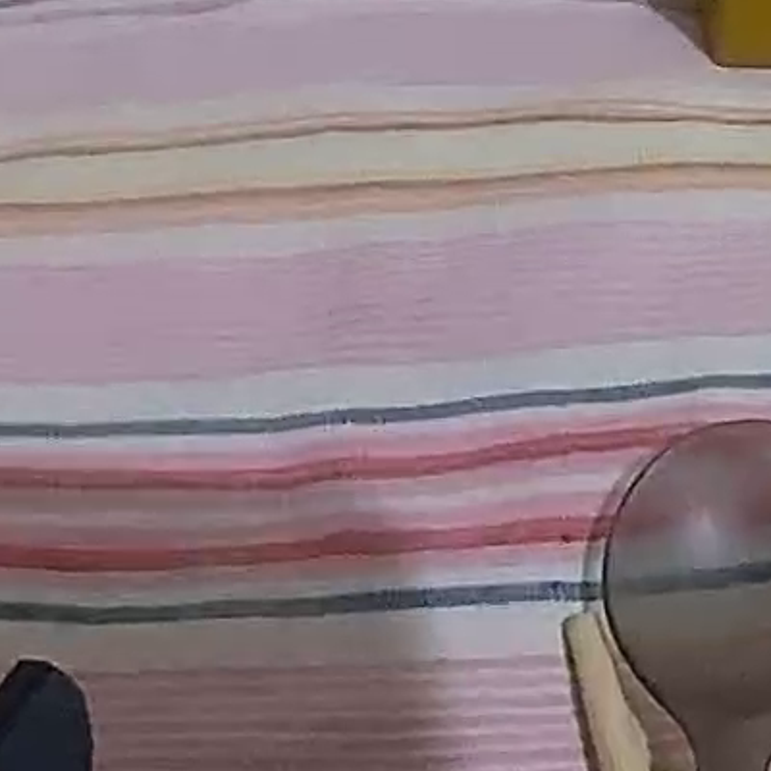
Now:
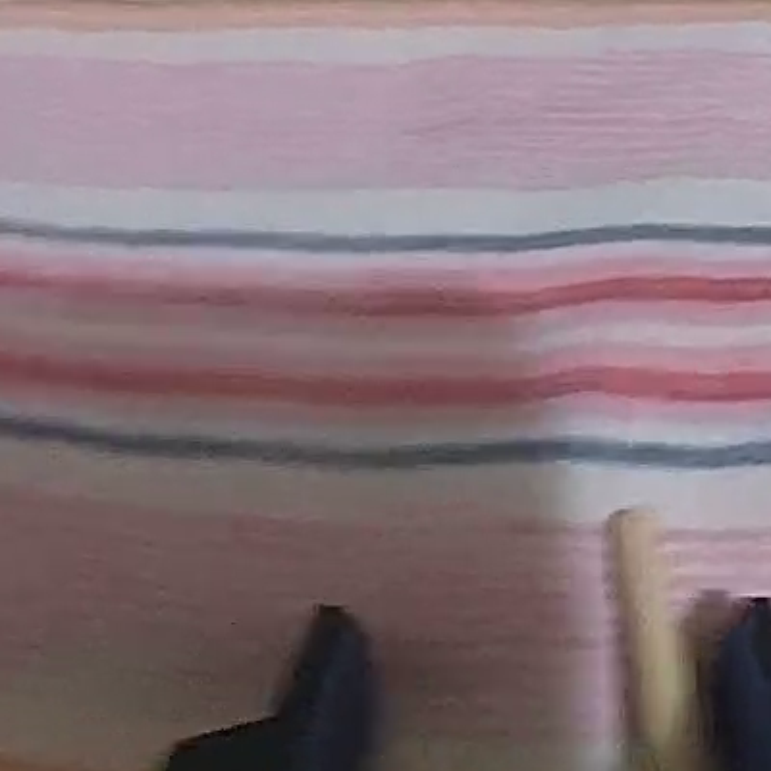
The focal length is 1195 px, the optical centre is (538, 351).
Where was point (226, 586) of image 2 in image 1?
[186, 739]
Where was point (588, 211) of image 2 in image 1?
[479, 379]
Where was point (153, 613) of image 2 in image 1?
[122, 768]
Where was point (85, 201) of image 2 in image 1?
[23, 397]
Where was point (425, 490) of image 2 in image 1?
[355, 641]
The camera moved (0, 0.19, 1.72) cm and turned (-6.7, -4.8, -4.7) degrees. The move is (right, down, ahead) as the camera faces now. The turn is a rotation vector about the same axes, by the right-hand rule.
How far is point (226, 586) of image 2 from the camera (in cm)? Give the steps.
Same point in image 1: (186, 739)
Lens distortion: too large to triangulate
Depth ~ 12.6 cm
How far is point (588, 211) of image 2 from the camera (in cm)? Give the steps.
Same point in image 1: (479, 379)
Lens distortion: small
With the camera's turn undone = (479, 379) rotated by (6.7, 4.8, 4.7) degrees = (583, 238)
Shift in y = 238 - 211 = 27 px
Pixels from centre = 238 - 351 = -113 px
Depth = (focal length * move down - pixels from centre * move ahead) / shift = (1195 * 0.19 - (-113) * 1.72) / 27 = (227.05 - (-194.36)) / 27 = 421.41 / 27 = 15.6 cm
